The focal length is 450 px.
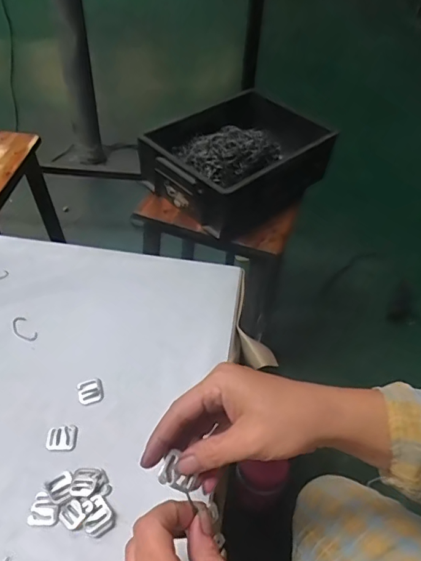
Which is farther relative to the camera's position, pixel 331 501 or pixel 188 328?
pixel 331 501

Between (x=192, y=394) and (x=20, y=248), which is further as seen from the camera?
(x=20, y=248)

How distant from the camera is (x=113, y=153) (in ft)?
6.691

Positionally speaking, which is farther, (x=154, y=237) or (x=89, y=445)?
(x=154, y=237)

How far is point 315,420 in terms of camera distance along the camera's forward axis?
0.292m

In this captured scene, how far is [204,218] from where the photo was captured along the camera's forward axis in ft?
2.719

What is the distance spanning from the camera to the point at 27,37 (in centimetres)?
161.0

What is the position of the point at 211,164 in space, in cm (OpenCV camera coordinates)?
(0.2, -21.8, 84.4)

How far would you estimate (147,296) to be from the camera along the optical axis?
548 millimetres

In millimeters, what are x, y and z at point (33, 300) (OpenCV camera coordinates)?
(-207, 23, 527)

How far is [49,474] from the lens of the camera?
39.8cm

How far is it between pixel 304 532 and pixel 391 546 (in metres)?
0.124

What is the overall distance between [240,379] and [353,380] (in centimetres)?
138.9

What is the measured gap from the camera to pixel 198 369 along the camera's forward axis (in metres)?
0.474

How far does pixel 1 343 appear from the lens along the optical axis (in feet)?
1.590

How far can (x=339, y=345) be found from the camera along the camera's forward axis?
1.574 m

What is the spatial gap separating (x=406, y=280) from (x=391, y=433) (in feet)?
4.466

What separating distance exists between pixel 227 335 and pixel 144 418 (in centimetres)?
12.7

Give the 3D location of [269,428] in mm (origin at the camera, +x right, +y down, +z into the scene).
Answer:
(38, 95, 290)

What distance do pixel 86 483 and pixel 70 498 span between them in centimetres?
1.6

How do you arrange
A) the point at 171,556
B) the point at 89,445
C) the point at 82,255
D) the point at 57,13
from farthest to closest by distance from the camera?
the point at 57,13 > the point at 82,255 > the point at 89,445 > the point at 171,556

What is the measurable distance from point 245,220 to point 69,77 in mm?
1256

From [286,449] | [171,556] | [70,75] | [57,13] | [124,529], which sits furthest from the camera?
[70,75]
